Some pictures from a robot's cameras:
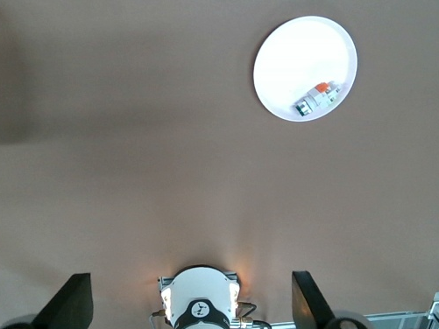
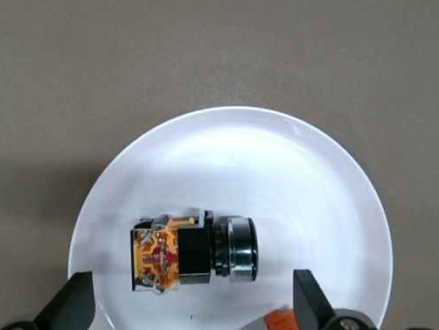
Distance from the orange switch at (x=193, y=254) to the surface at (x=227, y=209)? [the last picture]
1.4 in.
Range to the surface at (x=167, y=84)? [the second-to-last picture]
23.6 in.
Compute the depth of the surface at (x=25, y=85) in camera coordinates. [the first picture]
22.7 in.
